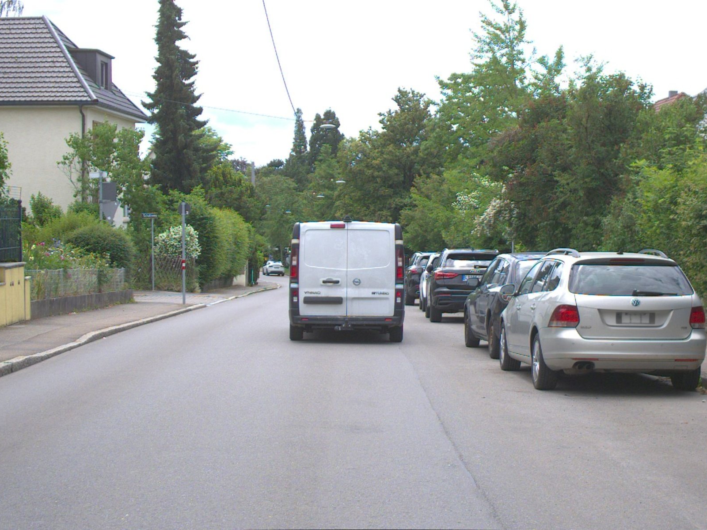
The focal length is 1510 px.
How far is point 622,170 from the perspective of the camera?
114ft

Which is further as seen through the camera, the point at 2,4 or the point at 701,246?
the point at 2,4

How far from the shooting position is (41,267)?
31.3 meters

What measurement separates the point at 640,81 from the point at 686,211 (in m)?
10.3

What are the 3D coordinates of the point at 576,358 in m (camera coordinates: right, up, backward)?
(2.25, -0.93, -15.21)

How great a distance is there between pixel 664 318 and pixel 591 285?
80 cm

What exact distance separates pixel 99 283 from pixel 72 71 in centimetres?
2682

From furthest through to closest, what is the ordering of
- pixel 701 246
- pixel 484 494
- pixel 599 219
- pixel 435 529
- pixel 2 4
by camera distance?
pixel 2 4, pixel 599 219, pixel 701 246, pixel 484 494, pixel 435 529

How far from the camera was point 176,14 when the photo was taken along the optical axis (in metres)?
78.4

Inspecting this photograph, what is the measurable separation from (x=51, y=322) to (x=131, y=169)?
2875cm

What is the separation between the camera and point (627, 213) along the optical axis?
32912 millimetres

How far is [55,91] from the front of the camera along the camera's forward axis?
6066 cm

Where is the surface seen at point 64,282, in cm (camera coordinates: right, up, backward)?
(-606, -36, -3179)

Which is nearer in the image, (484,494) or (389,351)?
(484,494)

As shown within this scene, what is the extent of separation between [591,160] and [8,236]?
554 inches

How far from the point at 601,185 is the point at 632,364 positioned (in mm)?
20663

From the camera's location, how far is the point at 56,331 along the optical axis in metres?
26.3

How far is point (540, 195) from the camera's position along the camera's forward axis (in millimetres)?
39092

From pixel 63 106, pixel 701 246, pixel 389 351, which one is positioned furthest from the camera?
pixel 63 106

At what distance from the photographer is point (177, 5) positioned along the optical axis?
257ft

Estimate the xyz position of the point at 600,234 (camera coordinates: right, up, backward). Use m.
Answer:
(5.80, 0.72, -35.46)

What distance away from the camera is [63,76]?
6147cm
